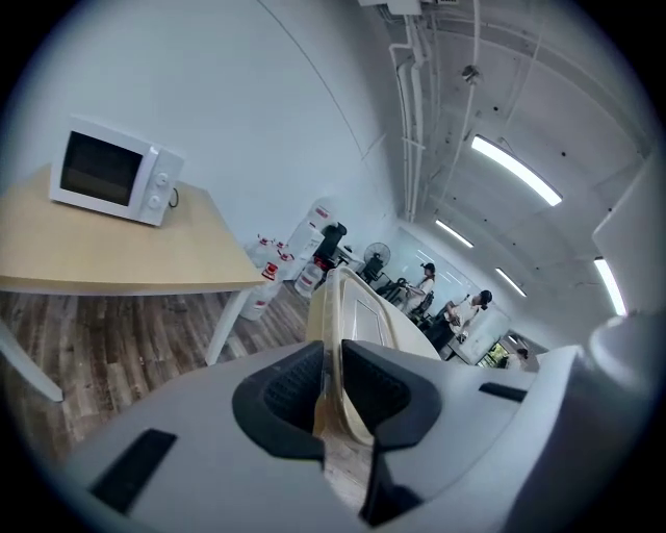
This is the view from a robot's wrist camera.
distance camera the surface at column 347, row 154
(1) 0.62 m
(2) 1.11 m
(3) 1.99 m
3

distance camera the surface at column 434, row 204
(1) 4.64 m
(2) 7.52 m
1

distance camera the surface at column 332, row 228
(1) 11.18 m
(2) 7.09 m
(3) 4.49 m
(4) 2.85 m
4

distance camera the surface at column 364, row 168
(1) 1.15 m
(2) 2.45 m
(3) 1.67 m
2

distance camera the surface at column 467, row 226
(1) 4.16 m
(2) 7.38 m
1

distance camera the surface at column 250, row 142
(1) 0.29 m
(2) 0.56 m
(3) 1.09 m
3

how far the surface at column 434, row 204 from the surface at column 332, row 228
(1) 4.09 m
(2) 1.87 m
1

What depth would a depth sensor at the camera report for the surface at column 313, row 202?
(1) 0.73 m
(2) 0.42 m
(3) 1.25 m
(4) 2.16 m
4

